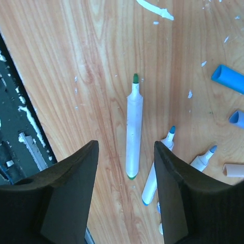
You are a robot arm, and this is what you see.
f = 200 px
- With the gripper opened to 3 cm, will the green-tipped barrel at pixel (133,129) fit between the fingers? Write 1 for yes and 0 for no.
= 1
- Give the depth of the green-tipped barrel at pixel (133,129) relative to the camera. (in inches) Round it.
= 7
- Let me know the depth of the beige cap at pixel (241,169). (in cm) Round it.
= 19
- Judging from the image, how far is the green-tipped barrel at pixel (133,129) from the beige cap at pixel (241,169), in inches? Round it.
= 4
